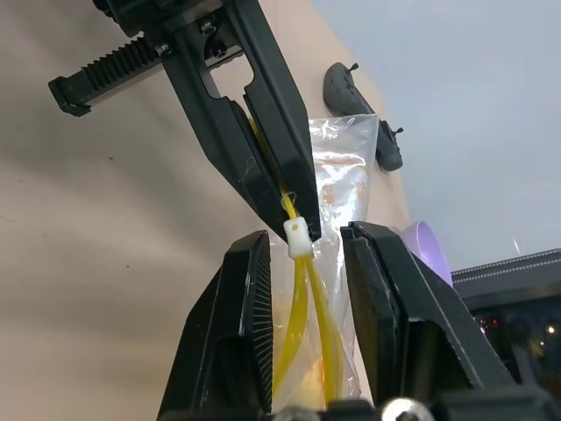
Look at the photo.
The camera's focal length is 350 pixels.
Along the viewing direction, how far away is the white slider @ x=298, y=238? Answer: Approximately 10.0 cm
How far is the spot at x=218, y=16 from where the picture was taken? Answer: Approximately 10.6 cm
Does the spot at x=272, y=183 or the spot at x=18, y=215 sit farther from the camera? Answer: The spot at x=18, y=215
